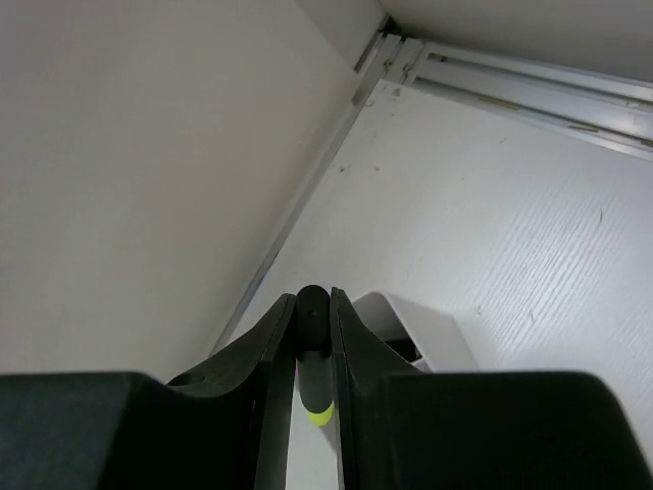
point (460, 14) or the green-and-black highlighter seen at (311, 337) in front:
The green-and-black highlighter seen at (311, 337)
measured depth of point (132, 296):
42 centimetres
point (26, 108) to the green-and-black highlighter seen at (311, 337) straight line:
29 centimetres
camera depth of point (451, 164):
39 centimetres
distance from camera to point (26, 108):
28 centimetres
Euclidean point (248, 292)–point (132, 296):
14 centimetres
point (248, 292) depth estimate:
51 centimetres
